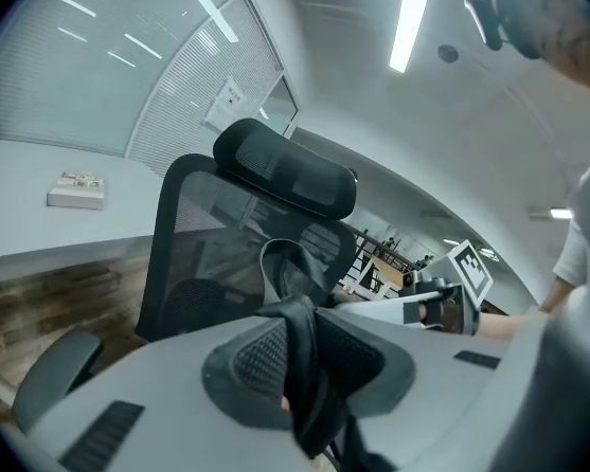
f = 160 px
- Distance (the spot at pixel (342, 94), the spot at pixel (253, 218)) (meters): 3.02
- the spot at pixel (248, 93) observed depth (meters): 1.29
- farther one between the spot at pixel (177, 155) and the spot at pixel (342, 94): spot at pixel (342, 94)
